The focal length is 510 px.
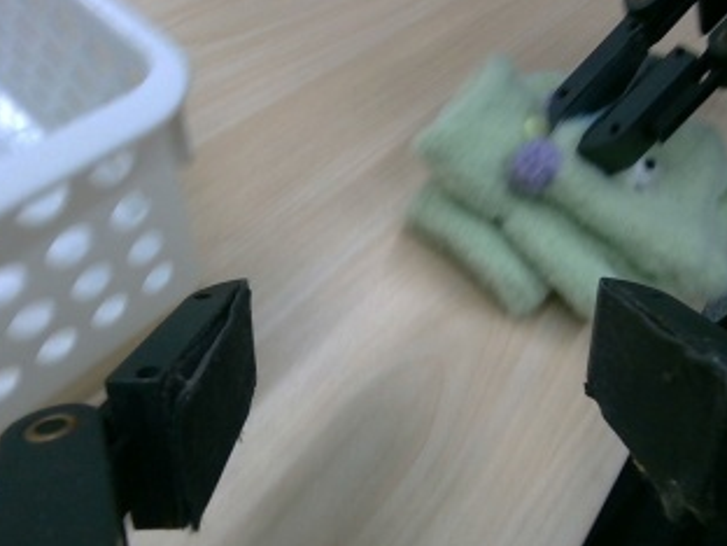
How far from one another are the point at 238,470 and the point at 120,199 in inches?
3.04

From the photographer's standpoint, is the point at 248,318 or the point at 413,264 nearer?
the point at 248,318

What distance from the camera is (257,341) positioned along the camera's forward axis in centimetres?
16.1

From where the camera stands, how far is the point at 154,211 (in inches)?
4.91

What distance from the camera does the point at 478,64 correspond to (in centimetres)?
25.5

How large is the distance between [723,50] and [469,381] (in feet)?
0.392

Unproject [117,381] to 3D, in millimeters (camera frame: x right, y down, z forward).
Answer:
(-31, 14, 65)

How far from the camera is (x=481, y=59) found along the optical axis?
0.845 ft

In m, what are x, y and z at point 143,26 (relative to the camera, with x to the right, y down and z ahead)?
(-0.047, -0.053, 0.110)

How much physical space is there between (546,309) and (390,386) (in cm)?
6.5

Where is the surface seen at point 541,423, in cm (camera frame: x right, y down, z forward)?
(5.6, 4.7, 15.5)

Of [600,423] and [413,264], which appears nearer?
[600,423]

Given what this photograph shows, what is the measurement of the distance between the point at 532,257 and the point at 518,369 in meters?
0.038

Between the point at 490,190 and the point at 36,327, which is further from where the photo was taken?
the point at 490,190

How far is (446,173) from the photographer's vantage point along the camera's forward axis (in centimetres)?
16.6

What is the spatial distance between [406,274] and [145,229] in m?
0.088

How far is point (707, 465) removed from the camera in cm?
6.4

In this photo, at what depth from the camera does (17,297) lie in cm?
11.0

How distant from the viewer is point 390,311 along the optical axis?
0.171 m

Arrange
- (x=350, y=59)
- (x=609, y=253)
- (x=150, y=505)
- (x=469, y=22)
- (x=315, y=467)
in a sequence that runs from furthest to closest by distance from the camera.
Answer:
1. (x=469, y=22)
2. (x=350, y=59)
3. (x=609, y=253)
4. (x=315, y=467)
5. (x=150, y=505)

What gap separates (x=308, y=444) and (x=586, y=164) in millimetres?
120

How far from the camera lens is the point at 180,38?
0.790ft

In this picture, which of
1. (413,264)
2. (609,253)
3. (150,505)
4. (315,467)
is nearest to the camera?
(150,505)
